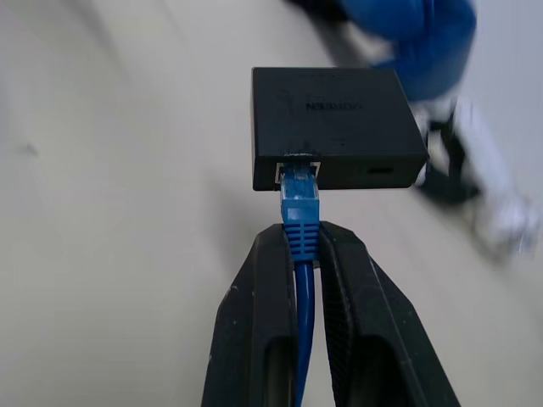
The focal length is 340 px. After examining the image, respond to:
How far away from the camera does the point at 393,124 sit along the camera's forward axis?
0.107 metres

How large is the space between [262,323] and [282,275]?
0.012 metres

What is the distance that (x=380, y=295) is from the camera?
0.065m

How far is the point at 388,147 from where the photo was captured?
101 millimetres

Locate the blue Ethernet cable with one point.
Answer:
[299,204]

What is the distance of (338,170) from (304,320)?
0.045m

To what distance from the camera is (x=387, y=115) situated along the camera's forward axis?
0.357ft

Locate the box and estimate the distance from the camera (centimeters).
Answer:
[334,127], 10.4 centimeters

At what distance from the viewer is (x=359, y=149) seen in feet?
0.326

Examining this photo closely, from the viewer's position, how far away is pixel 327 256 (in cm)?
7.9

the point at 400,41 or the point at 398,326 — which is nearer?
the point at 398,326

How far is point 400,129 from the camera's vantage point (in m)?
0.106

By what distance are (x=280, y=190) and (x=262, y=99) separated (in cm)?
3.1

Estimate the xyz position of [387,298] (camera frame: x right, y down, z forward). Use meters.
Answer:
(0.023, 0.019, 0.065)

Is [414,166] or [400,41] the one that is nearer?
[414,166]

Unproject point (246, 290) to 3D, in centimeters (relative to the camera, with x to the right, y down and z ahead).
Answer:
(-0.4, 1.8, 6.8)

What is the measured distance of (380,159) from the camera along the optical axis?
0.100 m

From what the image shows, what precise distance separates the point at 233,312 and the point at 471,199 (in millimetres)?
311

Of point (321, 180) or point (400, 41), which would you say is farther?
point (400, 41)
